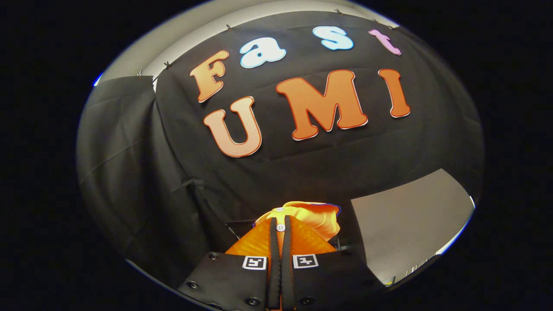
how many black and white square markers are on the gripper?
two
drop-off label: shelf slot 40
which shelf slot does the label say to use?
the label says shelf slot 40.
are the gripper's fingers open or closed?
closed, or nearly so
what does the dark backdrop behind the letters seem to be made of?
black fabric
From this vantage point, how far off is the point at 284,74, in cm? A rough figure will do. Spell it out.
Fifty-three centimetres.
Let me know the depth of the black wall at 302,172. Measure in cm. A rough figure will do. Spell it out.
Seventy centimetres.
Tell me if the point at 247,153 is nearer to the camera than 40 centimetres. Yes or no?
No.
